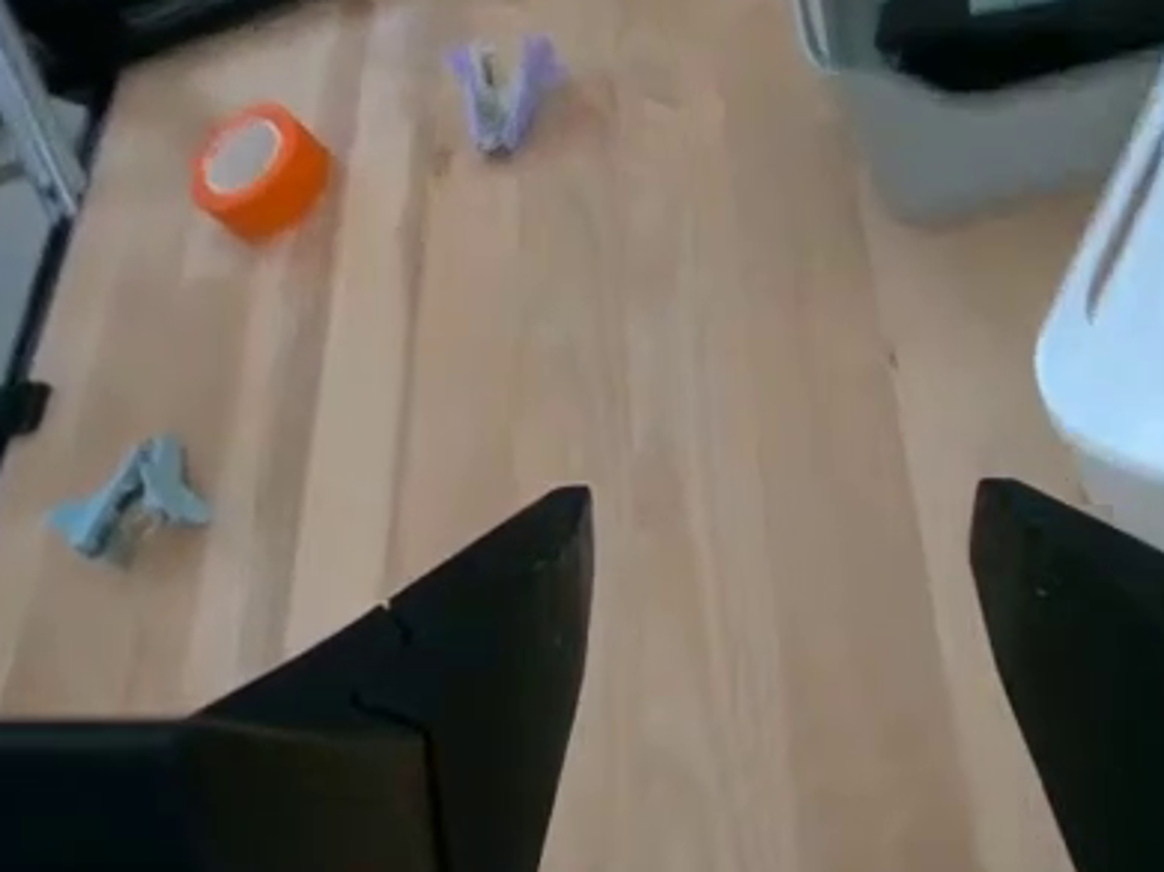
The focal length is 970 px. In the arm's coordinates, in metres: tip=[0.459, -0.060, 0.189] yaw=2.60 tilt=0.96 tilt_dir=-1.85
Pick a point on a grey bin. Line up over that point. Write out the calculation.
Grey bin: at (977, 150)
Where the gripper would land: (977, 768)
Offset right in the picture ≈ 0.032 m
Offset up in the picture ≈ 0.170 m
Picture right, in the arm's axes = (cos(yaw), sin(yaw)) = (cos(2.60), sin(2.60)) = (-0.857, 0.516)
Picture up, in the arm's axes = (-sin(yaw), cos(yaw)) = (-0.516, -0.857)
Move = offset right · picture right + offset up · picture up = 0.032 · (-0.857, 0.516) + 0.170 · (-0.516, -0.857) = (-0.115, -0.129) m
New position = tip + move = (0.459, -0.060) + (-0.115, -0.129) = (0.344, -0.189) m
Distance to move = √((-0.115)² + (-0.129)²) = 0.173 m
Lined up to begin with (within 0.02 m)? 0.173 ≥ 0.02, so no
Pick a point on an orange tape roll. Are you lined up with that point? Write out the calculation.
Orange tape roll: at (261, 168)
Where the gripper would land: (977, 768)
Offset right in the picture ≈ -0.281 m
Offset up in the picture ≈ 0.270 m
Picture right, in the arm's axes = (cos(yaw), sin(yaw)) = (cos(2.60), sin(2.60)) = (-0.857, 0.516)
Picture up, in the arm's axes = (-sin(yaw), cos(yaw)) = (-0.516, -0.857)
Move = offset right · picture right + offset up · picture up = -0.281 · (-0.857, 0.516) + 0.270 · (-0.516, -0.857) = (0.101, -0.376) m
New position = tip + move = (0.459, -0.060) + (0.101, -0.376) = (0.560, -0.436) m
Distance to move = √(0.101² + (-0.376)²) = 0.389 m
Lined up (within 0.02 m)? 0.389 ≥ 0.02, so no
